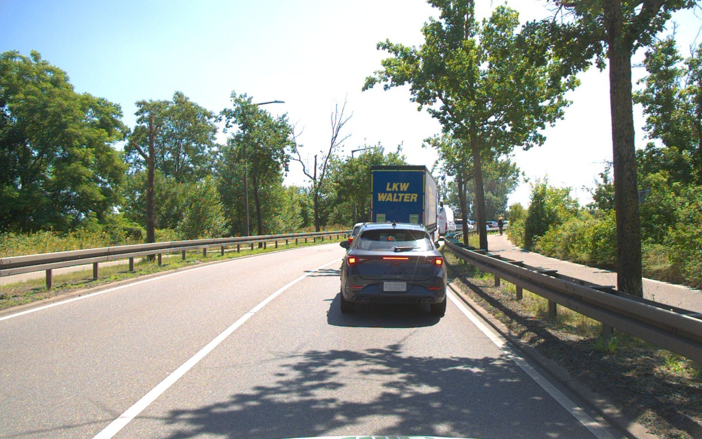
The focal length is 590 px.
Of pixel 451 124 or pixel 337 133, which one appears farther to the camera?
pixel 337 133

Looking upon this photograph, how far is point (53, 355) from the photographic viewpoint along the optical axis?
6.63m

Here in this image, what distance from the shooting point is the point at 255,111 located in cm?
3161

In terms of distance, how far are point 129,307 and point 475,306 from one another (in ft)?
19.6

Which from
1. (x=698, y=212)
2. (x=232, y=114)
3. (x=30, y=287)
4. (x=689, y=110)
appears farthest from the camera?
(x=232, y=114)

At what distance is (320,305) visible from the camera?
10.6 meters

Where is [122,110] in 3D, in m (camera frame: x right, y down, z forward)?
(-15.13, -6.87, 39.44)

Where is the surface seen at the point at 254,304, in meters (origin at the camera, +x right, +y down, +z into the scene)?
(-1.73, 1.44, 10.69)

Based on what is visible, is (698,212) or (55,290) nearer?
(55,290)

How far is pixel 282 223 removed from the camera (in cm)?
4794

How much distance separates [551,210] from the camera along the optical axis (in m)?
26.9

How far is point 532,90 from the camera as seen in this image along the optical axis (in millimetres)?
18116

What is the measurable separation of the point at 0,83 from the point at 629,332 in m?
37.2

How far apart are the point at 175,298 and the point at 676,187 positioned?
1232 centimetres

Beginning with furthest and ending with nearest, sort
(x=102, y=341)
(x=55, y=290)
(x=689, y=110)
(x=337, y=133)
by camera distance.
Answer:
(x=337, y=133)
(x=689, y=110)
(x=55, y=290)
(x=102, y=341)

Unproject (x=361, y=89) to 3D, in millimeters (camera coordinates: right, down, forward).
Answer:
(366, -4330, 20726)

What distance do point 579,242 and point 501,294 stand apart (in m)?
10.3

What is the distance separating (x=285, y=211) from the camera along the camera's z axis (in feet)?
165

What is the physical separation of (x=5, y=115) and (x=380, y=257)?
3370 cm

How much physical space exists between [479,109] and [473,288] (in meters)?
6.97

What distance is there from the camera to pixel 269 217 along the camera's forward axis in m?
45.7

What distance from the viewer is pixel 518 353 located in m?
6.79

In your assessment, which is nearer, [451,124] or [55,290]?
[55,290]
